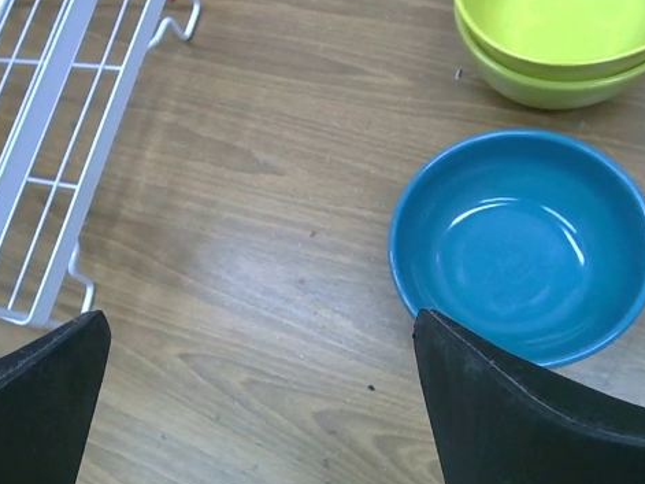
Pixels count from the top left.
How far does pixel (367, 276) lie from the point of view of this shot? 312 millimetres
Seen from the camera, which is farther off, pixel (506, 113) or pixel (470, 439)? pixel (506, 113)
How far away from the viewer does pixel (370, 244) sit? 317 millimetres
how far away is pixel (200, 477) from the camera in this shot 296 millimetres
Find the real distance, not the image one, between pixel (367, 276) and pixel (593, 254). 115 millimetres
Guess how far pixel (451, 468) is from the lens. 121 millimetres
